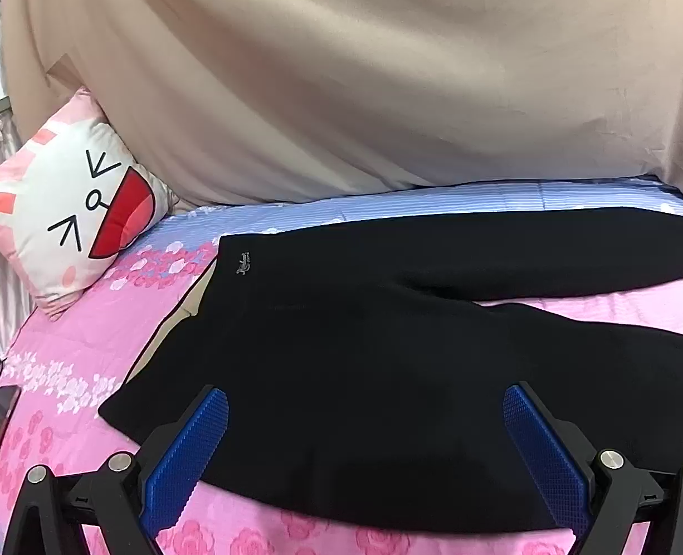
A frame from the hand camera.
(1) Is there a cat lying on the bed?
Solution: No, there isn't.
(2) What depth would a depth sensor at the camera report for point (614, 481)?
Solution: 49mm.
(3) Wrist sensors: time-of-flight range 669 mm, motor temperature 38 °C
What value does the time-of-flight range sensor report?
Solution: 669 mm
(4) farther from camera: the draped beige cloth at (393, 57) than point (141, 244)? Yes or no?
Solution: No.
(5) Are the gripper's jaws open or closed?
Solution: The gripper's jaws are open.
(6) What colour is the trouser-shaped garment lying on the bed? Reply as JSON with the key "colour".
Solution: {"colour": "black"}
